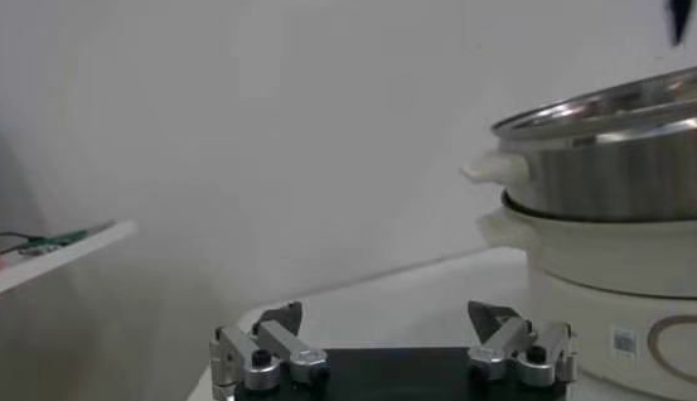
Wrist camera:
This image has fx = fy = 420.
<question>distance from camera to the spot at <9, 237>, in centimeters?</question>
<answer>73.5</answer>
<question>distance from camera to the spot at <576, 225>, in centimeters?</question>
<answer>29.9</answer>
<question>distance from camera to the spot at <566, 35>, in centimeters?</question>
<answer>61.6</answer>
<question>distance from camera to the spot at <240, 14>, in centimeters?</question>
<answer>65.2</answer>
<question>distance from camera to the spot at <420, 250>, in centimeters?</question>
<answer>70.2</answer>
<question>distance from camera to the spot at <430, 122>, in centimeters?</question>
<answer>65.9</answer>
